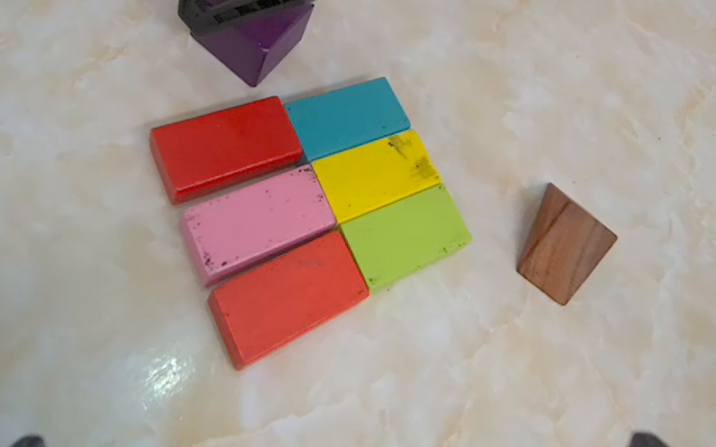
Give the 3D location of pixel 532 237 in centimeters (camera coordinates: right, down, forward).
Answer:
(8.8, 0.5, 30.1)

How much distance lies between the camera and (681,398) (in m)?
0.31

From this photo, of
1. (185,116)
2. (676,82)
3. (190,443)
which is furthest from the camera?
(676,82)

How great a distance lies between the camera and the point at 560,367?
0.29 metres

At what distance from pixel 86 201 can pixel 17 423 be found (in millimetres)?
78

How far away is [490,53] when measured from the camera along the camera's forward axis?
349 millimetres

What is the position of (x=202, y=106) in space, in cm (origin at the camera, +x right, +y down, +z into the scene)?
(-7.4, -5.3, 26.8)

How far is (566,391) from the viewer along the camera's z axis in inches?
11.21

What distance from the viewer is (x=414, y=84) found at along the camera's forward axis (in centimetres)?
31.9

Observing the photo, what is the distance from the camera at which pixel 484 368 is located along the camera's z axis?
0.27 meters

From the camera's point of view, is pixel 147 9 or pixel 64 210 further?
pixel 147 9

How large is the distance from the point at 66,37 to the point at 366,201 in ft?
0.51

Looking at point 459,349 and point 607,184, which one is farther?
point 607,184

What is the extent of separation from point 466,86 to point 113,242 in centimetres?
20.5

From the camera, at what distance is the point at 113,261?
23.1 cm

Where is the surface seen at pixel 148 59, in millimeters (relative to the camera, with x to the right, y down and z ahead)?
(-99, -73, 266)

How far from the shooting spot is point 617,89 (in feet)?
1.24

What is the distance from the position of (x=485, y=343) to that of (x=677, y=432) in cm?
10.5

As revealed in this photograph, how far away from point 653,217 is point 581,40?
0.394 ft

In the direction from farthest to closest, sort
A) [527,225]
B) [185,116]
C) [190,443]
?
[527,225] → [185,116] → [190,443]

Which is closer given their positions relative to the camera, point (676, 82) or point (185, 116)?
point (185, 116)

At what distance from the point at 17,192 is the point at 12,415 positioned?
78 mm

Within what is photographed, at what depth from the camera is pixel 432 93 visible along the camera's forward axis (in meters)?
0.32
